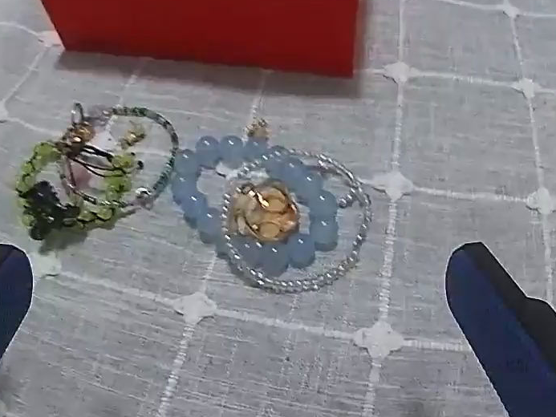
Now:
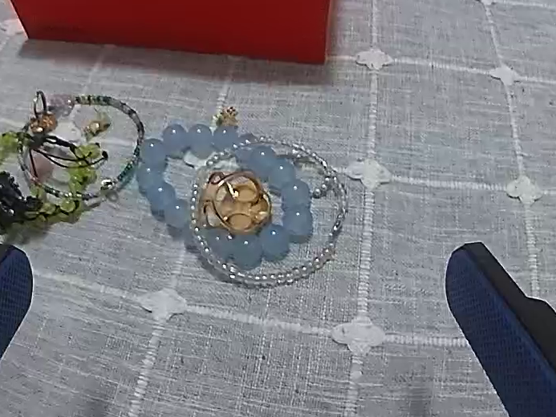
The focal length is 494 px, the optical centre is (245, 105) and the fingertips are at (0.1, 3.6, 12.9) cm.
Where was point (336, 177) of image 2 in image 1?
[362, 188]
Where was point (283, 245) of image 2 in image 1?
[309, 253]
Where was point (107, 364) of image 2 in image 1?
[139, 363]
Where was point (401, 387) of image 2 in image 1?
[417, 390]
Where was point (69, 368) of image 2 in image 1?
[103, 366]
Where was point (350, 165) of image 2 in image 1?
[375, 176]
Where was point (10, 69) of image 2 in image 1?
[47, 80]
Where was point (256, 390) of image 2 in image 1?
[279, 390]
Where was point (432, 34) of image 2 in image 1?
[458, 47]
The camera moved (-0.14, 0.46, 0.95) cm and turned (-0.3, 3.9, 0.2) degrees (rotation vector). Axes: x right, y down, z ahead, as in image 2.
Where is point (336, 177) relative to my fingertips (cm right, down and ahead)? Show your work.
In image 1: (362, 188)
Lens distortion: small
Corrected for the turn = (362, 188) rotated by (0.3, -3.9, -0.2) degrees = (327, 184)
Disparity in x = 327 - 336 = -9 px, too small to triangulate
Depth ≈ 20.3 cm
Right of the camera = (x - centre x) * depth / focal length = (336 - 245) * 20.3 / 494 = 3.7 cm
Down from the camera = (y - centre y) * depth / focal length = (177 - 105) * 20.3 / 494 = 3.0 cm
Offset = (right, down, depth) - fingertips = (3.7, 3.0, 20.3) - (0.1, 3.6, 12.9) = (3.6, -0.6, 7.4) cm
Between the fingers? no
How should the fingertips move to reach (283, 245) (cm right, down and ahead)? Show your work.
In image 1: (309, 253)
Lens distortion: small
Corrected for the turn = (309, 253) rotated by (0.3, -3.9, -0.2) degrees = (275, 249)
Disparity in x = 275 - 283 = -8 px, too small to triangulate
Depth ≈ 18.5 cm
Right of the camera ≈ 1.5 cm
Down from the camera ≈ 5.4 cm
Offset = (right, down, depth) - fingertips = (1.5, 5.4, 18.5) - (0.1, 3.6, 12.9) = (1.4, 1.8, 5.6) cm
Between the fingers? no
